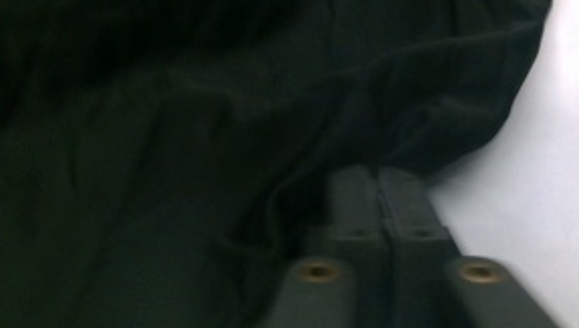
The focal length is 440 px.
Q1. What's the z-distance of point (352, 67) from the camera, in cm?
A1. 14.2 cm

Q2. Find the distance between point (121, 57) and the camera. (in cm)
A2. 16.4 cm

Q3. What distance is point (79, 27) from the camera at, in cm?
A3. 16.1 cm

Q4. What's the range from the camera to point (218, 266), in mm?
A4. 118 mm

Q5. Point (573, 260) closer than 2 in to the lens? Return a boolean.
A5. false

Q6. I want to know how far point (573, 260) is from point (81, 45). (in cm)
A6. 17.6 cm

